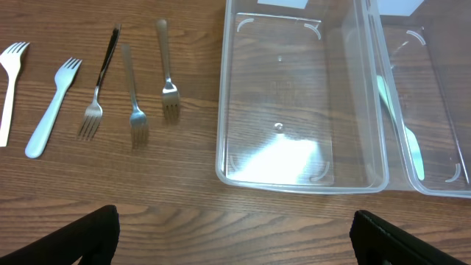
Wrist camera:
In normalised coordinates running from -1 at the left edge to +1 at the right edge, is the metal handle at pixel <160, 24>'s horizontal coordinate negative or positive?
negative

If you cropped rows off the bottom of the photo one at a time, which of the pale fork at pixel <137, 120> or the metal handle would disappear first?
the pale fork

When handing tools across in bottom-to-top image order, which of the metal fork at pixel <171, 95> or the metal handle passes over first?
the metal fork

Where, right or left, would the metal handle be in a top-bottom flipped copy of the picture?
left

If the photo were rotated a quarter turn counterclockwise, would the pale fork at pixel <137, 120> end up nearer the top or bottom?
bottom

